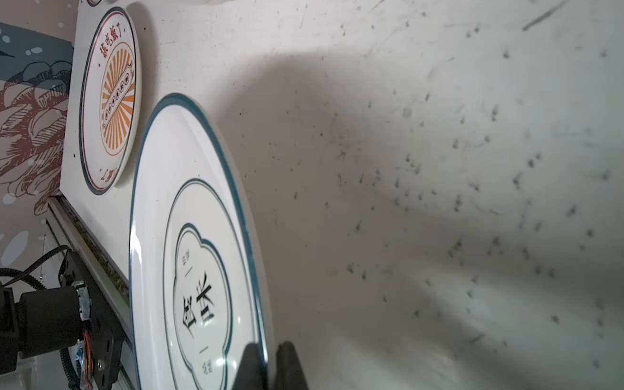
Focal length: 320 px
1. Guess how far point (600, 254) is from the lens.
The depth of point (600, 254) is 0.095 m.
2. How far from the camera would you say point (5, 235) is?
From the look of it, point (5, 235) is 0.510 m from the camera.
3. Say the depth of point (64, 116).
From the viewpoint of this photo, point (64, 116) is 0.532 m away.
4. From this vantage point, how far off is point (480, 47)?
Looking through the camera, point (480, 47) is about 0.109 m away.
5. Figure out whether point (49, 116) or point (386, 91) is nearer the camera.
Comparing point (386, 91) with point (49, 116), the nearer to the camera is point (386, 91).
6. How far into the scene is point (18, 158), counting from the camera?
Seen from the camera, point (18, 158) lies at a depth of 0.495 m.
